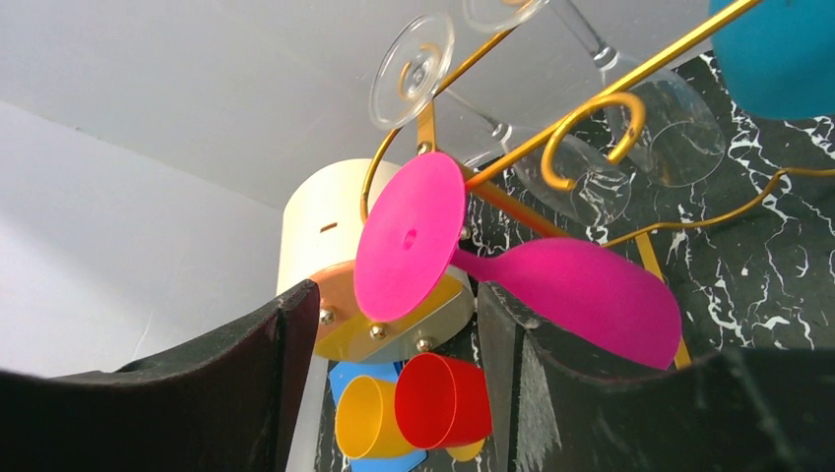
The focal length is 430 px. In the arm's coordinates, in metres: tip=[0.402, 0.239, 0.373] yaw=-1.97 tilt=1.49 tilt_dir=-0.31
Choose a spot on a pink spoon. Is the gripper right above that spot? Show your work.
Pink spoon: pixel (578, 284)
Where the gripper would land: (419, 299)
Error right in the picture ≈ 0.019 m
Error up in the picture ≈ 0.027 m
Picture right, in the arm's axes = (cos(yaw), sin(yaw)) = (cos(-1.97), sin(-1.97)) = (-0.389, -0.921)
Picture up, in the arm's axes = (-sin(yaw), cos(yaw)) = (0.921, -0.389)
Move = error right × picture right + error up × picture up = 0.019 × (-0.389, -0.921) + 0.027 × (0.921, -0.389) = (0.017, -0.028) m
Goal = tip + move = (0.402, 0.239) + (0.017, -0.028) = (0.419, 0.211) m
Length of the move = √(0.017² + (-0.028)²) = 0.033 m
Lined up (within 0.02 m)? 0.033 ≥ 0.02, so no
